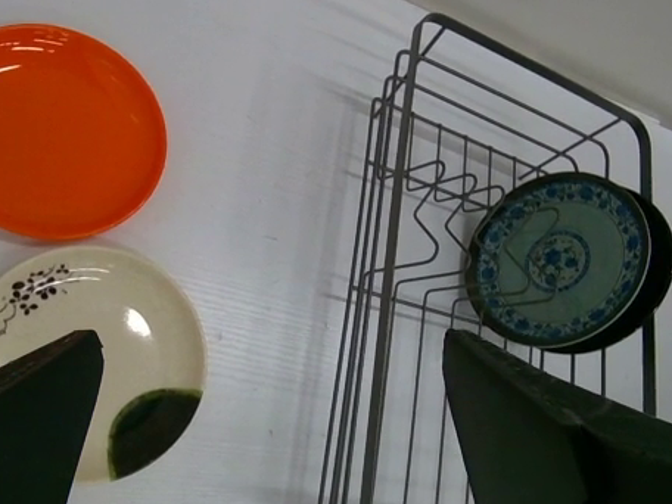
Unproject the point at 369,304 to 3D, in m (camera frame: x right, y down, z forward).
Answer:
(0.026, 0.043, 0.472)

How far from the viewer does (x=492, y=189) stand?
57.9 cm

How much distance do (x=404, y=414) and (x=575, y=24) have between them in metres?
0.427

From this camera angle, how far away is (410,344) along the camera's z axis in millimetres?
493

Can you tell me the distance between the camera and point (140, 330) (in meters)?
0.383

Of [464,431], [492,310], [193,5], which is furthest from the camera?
[492,310]

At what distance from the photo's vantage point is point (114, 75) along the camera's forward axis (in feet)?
1.340

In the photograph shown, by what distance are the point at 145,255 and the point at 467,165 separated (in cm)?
32.4

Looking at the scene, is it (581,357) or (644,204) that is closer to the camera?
(644,204)

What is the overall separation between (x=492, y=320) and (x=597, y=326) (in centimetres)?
8.4

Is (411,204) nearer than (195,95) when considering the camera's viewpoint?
No

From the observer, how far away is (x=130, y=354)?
1.235 ft

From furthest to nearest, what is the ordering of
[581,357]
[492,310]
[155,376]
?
[581,357], [492,310], [155,376]

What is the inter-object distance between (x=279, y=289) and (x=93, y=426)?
6.53 inches

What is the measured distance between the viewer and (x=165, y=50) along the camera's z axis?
44.2cm

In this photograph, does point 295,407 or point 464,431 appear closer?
point 464,431

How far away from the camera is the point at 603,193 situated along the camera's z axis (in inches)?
18.78

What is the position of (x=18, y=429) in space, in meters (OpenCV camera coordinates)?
(-0.059, 0.033, 0.101)

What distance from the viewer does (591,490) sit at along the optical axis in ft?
0.257

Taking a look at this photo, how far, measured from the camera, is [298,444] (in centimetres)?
42.4

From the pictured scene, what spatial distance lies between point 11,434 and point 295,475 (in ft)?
1.137

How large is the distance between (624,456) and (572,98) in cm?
67.3

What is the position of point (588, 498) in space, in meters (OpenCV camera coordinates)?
(0.034, 0.034, 0.079)
